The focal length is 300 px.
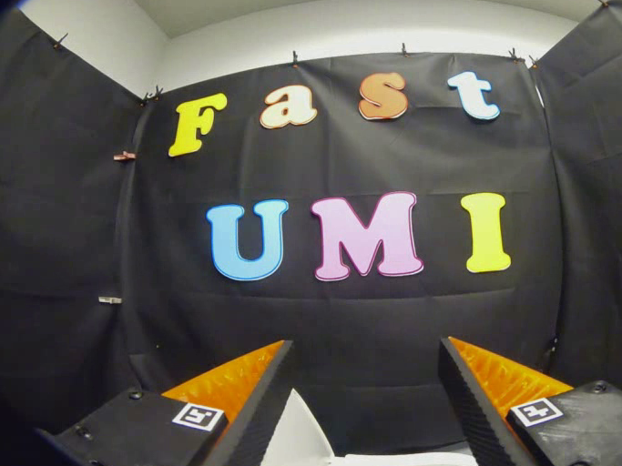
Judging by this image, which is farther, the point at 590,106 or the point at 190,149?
the point at 190,149

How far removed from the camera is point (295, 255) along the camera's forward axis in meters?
0.954

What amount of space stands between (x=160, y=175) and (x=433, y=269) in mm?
1195

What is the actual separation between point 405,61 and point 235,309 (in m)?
1.361

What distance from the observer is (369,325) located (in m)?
0.859

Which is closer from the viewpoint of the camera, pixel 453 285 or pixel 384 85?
pixel 453 285

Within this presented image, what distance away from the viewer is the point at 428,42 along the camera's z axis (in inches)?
46.05

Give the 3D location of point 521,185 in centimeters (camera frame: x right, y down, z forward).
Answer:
(72.2, -19.0, 83.8)

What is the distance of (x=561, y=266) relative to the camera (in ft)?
2.464

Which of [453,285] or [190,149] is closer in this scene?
[453,285]

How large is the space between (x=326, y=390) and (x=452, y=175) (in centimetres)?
93.0

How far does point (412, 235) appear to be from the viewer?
88.4 centimetres

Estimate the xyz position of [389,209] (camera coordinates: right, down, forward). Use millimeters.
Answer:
(246, -84, 918)

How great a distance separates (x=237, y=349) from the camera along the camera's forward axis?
0.941 metres

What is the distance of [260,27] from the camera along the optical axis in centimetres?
171.5

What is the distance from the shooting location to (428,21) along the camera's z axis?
141.3cm

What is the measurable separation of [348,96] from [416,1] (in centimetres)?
155.7
